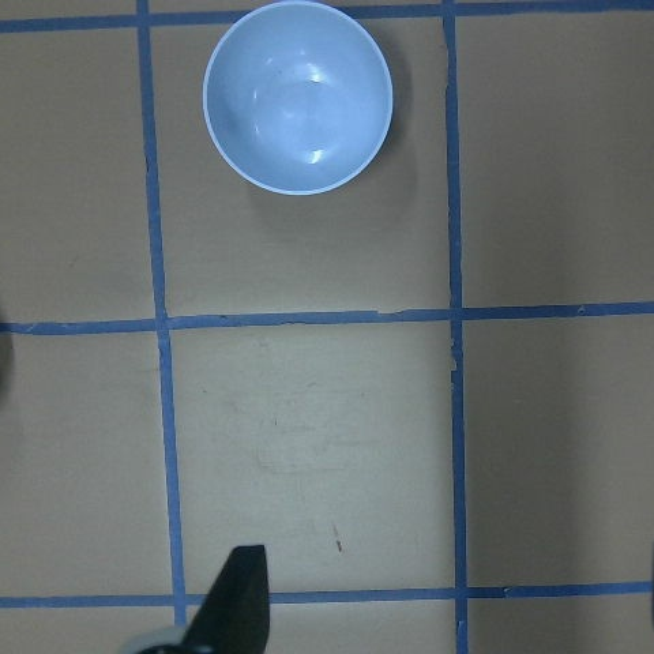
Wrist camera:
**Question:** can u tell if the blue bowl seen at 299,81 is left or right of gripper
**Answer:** left

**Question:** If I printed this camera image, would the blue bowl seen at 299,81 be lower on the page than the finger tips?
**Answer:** no

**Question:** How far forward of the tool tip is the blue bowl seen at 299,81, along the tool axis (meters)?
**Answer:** around 0.358 m

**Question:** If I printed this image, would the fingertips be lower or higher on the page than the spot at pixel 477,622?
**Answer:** higher

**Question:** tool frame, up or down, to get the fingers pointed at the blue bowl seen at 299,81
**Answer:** up

